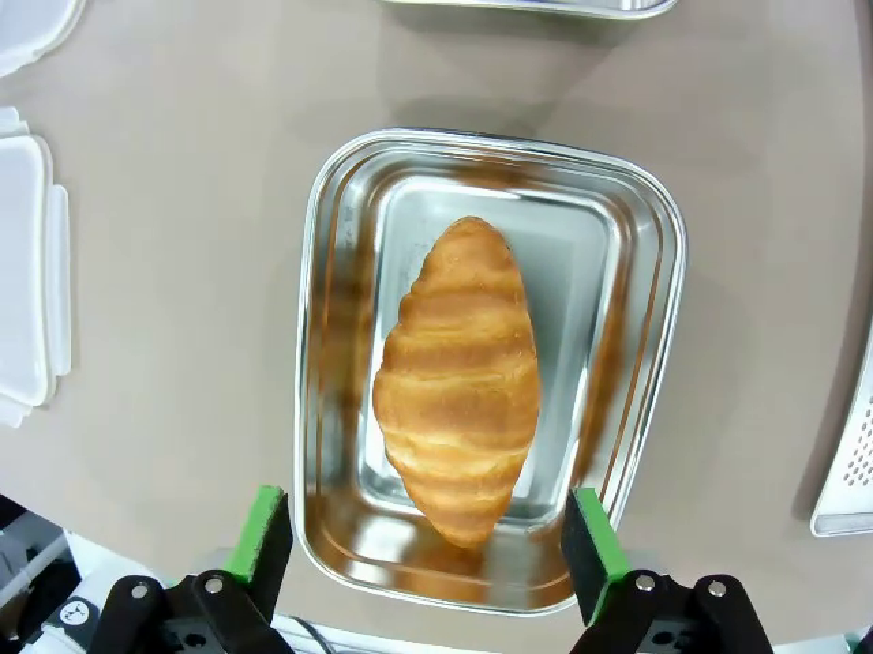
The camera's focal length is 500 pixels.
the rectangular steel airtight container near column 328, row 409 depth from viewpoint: 200 millimetres
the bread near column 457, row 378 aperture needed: 64 millimetres
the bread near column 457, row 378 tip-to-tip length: 121 millimetres
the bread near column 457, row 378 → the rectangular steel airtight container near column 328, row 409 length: 57 millimetres
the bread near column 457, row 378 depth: 183 millimetres
